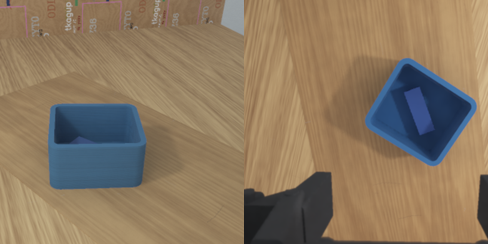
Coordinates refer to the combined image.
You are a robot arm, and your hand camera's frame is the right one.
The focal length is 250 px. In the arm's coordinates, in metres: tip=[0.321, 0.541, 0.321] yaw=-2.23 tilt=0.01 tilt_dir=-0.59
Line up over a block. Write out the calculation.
Block: at (419, 110)
Going straight down, the gripper lands at: (406, 113)
Gap right in the image ≈ 0.020 m
Gap up in the image ≈ 0.008 m
Image right, in the arm's axes = (cos(yaw), sin(yaw)) = (cos(-2.23), sin(-2.23)) = (-0.612, -0.790)
Image up, in the arm's axes = (-sin(yaw), cos(yaw)) = (0.790, -0.612)
Move = gap right × image right + gap up × image up = 0.020 × (-0.612, -0.790) + 0.008 × (0.790, -0.612) = (-0.006, -0.021) m
New position = tip + move = (0.321, 0.541) + (-0.006, -0.021) = (0.315, 0.520) m
Length of the move = √((-0.006)² + (-0.021)²) = 0.022 m
Lined up already (within 0.02 m)? 0.022 ≥ 0.02, so no
